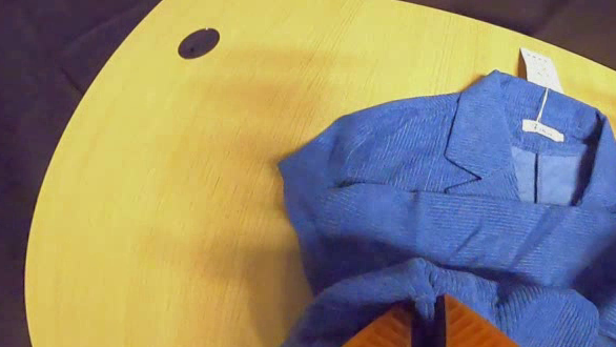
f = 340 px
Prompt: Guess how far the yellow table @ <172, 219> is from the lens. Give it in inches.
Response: 13.1 inches

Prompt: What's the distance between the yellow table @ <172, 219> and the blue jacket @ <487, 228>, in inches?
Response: 12.2 inches

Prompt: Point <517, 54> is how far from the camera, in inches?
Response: 14.0 inches

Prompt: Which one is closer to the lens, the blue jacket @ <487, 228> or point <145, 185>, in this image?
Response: the blue jacket @ <487, 228>

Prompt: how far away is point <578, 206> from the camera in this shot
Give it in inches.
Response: 9.7 inches

